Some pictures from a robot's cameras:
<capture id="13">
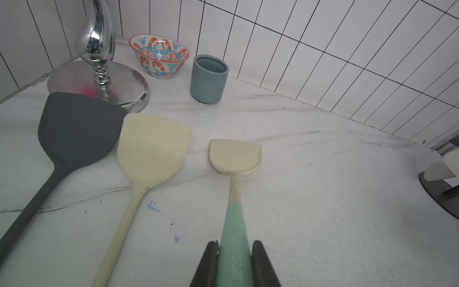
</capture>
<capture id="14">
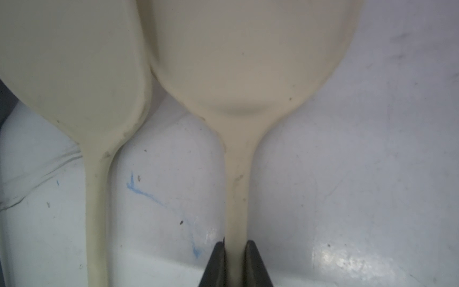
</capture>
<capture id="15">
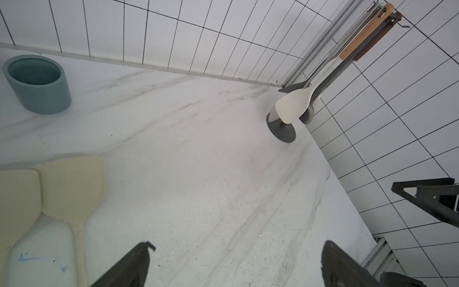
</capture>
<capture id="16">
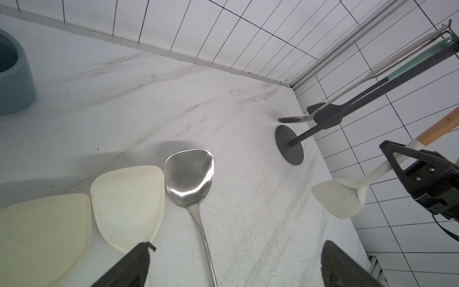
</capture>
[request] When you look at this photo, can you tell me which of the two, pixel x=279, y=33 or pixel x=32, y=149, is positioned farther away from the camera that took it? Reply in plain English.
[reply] pixel x=279, y=33
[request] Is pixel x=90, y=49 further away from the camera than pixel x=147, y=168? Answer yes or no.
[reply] Yes.
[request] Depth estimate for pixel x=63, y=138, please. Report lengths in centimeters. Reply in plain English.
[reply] About 25.7 cm from the camera.
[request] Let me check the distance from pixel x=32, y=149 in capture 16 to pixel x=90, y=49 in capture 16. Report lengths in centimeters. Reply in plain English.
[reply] It comes to 19.6 cm.
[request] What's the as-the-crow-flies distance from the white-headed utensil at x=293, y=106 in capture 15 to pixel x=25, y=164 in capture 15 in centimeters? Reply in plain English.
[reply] It's about 63.6 cm.
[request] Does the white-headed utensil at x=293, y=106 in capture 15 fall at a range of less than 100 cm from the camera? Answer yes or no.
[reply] Yes.
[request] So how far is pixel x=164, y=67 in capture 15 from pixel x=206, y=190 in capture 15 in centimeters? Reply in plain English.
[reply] Approximately 41.3 cm.
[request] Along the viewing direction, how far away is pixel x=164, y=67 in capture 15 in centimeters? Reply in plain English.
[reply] Maybe 59.7 cm.
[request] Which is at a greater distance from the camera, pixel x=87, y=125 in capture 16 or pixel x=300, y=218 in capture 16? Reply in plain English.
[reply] Pixel x=300, y=218 in capture 16 is the farther one.
